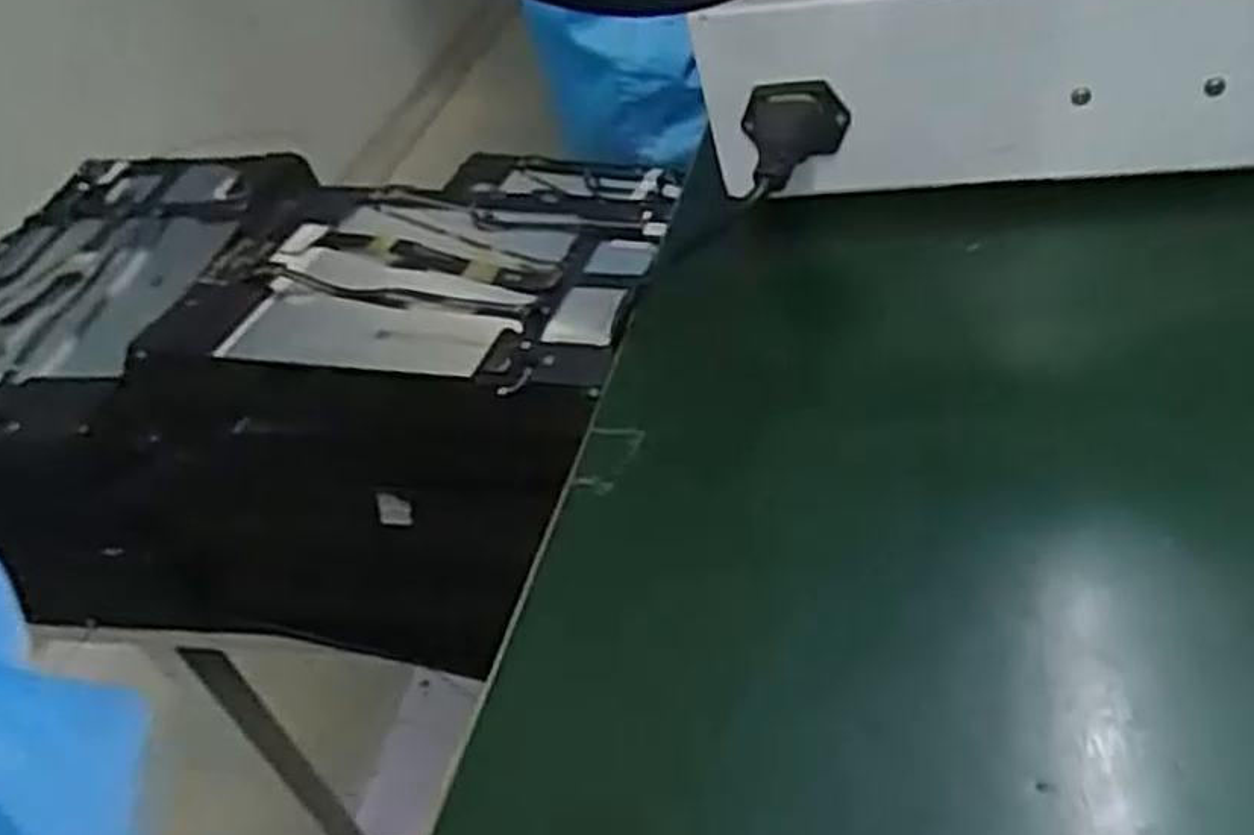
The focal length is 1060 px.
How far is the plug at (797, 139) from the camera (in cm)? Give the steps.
Endpoints: (768, 85), (768, 198)
Real size ≈ 4.3 cm
Apparent size = 198 − 85 = 113 px
Distance from the camera = focal length × real size ÷ apparent size = 1060 × 4.3 ÷ 113 = 40.3 cm
